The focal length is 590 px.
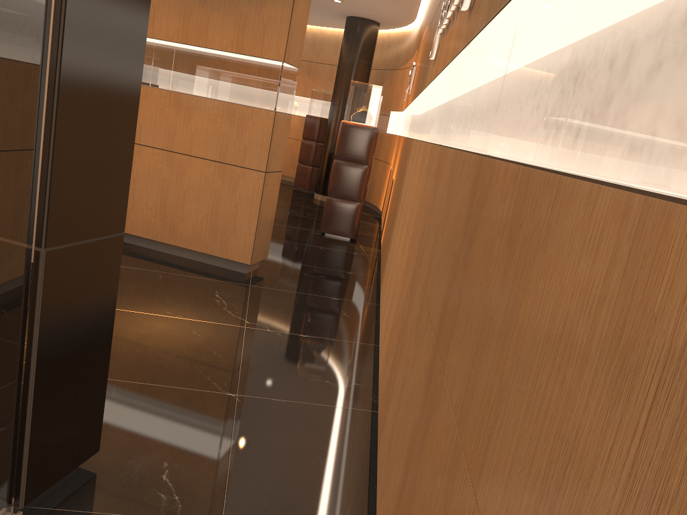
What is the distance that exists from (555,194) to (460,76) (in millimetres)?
1698

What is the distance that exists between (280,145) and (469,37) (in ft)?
10.3

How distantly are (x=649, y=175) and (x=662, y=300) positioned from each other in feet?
0.47

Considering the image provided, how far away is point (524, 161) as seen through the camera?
3.53 ft

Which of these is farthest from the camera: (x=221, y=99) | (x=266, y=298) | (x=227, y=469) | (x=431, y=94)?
(x=221, y=99)

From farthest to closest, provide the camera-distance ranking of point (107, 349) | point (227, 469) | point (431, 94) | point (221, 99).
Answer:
point (221, 99) > point (431, 94) > point (227, 469) > point (107, 349)

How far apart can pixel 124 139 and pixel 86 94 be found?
25cm

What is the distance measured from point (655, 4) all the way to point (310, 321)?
3903 mm

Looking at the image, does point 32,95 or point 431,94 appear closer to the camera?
point 32,95

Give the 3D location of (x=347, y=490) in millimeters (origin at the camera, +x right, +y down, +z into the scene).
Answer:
(18, 968, 2471)

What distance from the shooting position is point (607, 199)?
0.65 metres

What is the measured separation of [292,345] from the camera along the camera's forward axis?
391 centimetres

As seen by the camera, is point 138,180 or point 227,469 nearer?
point 227,469

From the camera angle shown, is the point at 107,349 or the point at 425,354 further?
the point at 107,349

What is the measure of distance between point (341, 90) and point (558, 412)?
10.6m

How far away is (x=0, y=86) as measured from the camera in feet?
4.76

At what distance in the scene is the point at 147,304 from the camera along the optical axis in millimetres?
4117

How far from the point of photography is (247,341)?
3.82 m

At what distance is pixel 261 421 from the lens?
2.88m

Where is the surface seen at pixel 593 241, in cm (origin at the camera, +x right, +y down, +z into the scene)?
(28, -2, 67)

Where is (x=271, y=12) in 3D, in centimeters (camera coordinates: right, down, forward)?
(-59, -200, 484)

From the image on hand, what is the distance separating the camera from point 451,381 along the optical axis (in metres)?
1.31

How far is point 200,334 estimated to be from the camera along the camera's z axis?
3.79 metres
